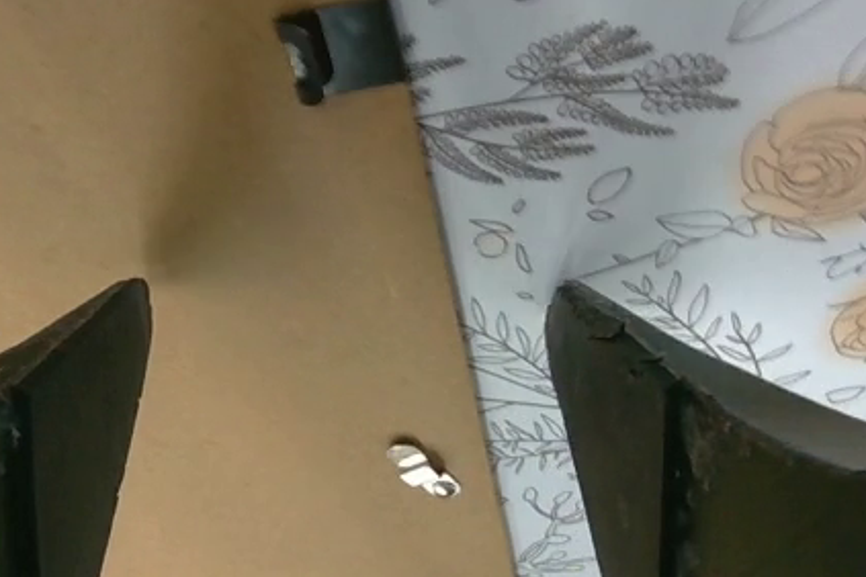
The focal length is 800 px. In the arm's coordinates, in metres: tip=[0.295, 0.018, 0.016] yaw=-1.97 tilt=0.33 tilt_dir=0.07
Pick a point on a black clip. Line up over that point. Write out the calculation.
Black clip: pixel (342, 46)
Where the gripper would land: (353, 276)
Offset right in the picture ~ -0.001 m
Offset up in the picture ~ 0.048 m
Picture right, in the arm's axes = (cos(yaw), sin(yaw)) = (cos(-1.97), sin(-1.97)) = (-0.389, -0.921)
Picture up, in the arm's axes = (-sin(yaw), cos(yaw)) = (0.921, -0.389)
Move = offset right * picture right + offset up * picture up = -0.001 * (-0.389, -0.921) + 0.048 * (0.921, -0.389) = (0.045, -0.018) m
Target = tip + move = (0.295, 0.018) + (0.045, -0.018) = (0.340, 0.000) m
Distance to move = sqrt(0.045**2 + (-0.018)**2) = 0.048 m
Already lined up (within 0.02 m)? 0.048 >= 0.02, so no
